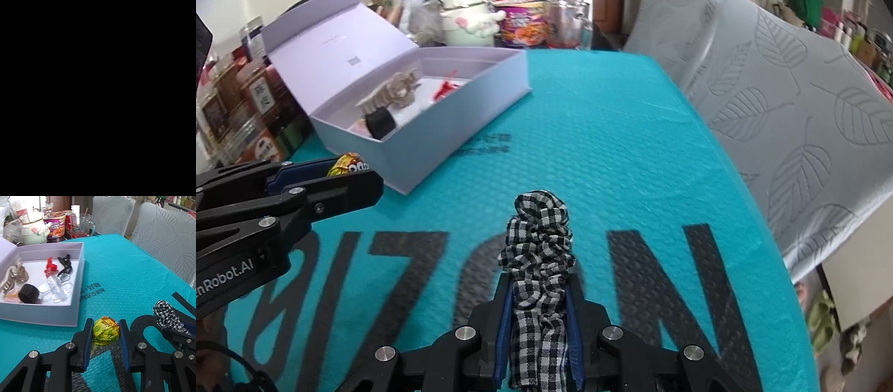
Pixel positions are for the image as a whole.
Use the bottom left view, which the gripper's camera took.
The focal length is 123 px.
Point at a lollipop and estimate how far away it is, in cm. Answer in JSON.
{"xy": [105, 331], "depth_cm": 10.1}
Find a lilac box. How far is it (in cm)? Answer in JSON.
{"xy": [29, 315], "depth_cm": 17.5}
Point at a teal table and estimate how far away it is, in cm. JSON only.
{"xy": [125, 266], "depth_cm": 34.3}
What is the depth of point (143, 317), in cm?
22.7
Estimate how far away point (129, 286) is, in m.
0.287
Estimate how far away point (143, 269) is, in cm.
34.1
